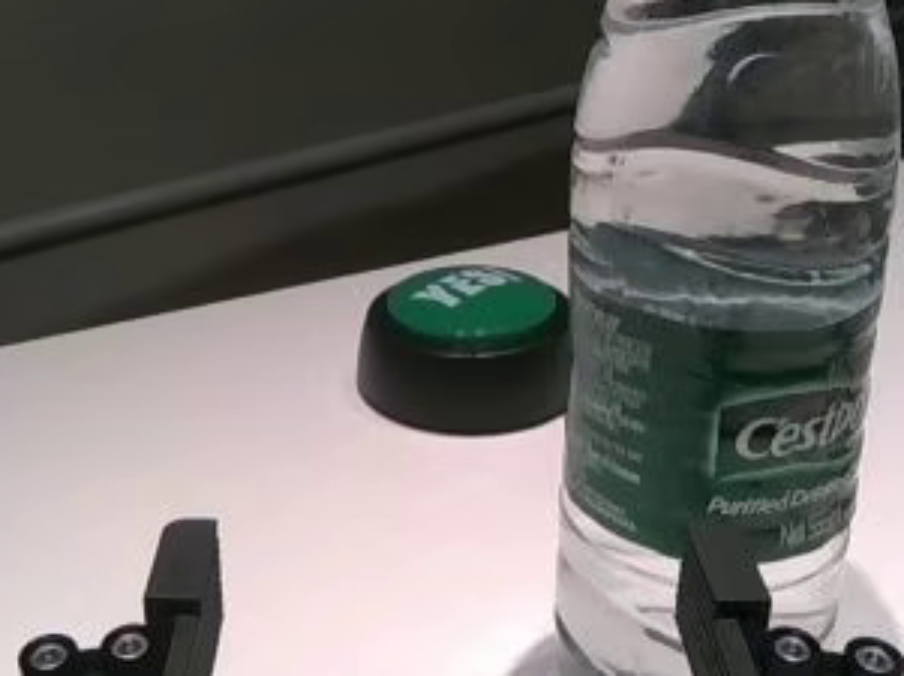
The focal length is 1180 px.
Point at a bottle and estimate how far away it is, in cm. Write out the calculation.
Pixel: (731, 241)
Opposite edges: (568, 250), (886, 262)
Span in the image = sqrt((886 - 568)^2 + (262 - 250)^2) = 318 px
Actual span: about 6.1 cm
Depth = focal length * actual span / span in the image = 1180 * 6.1 / 318 = 22.6 cm
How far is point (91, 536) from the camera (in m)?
0.370
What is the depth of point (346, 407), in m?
0.441
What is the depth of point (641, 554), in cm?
24.6
